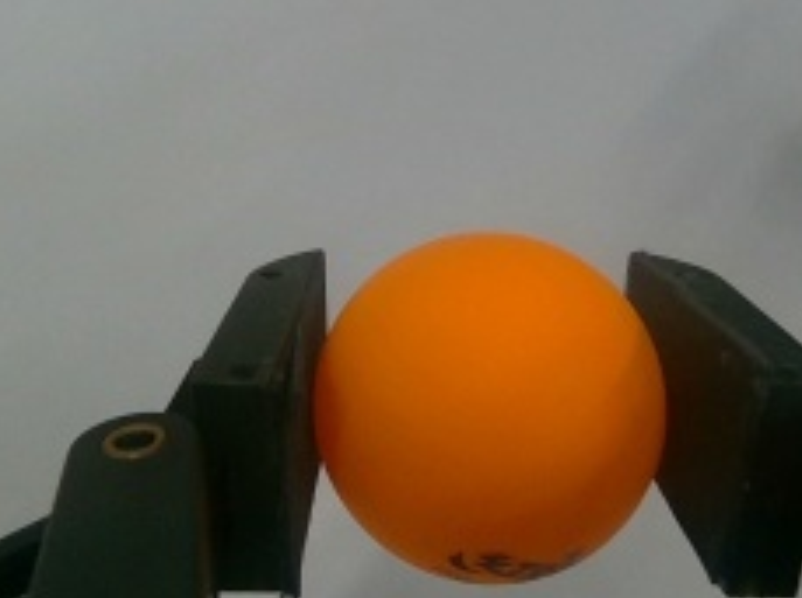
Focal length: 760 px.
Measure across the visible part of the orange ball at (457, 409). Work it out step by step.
Actual size ≈ 4.0 cm
Opposite edges: (316, 409), (663, 409)
Apparent size = 663 − 316 = 347 px
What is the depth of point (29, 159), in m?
0.20
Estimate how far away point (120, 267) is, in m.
0.19
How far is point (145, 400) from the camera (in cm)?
17.7
